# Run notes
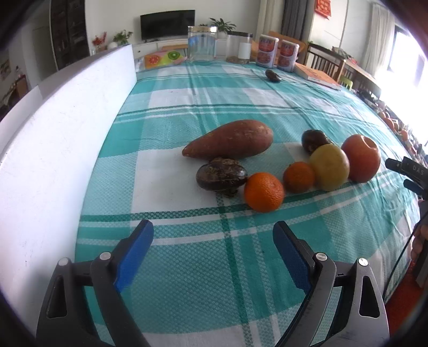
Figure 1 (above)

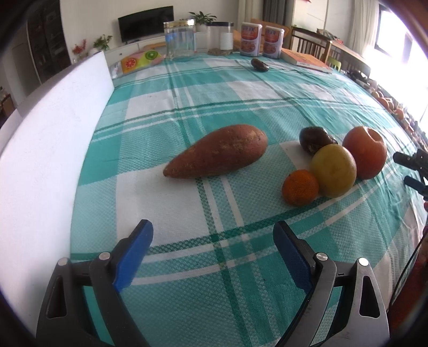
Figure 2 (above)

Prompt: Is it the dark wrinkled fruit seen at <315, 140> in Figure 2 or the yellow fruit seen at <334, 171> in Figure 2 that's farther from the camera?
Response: dark wrinkled fruit

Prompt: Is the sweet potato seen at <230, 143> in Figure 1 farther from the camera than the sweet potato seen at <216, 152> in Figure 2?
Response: Yes

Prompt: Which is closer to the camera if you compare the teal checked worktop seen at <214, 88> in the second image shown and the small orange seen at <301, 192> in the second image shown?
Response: small orange

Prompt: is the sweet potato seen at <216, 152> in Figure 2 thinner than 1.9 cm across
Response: No

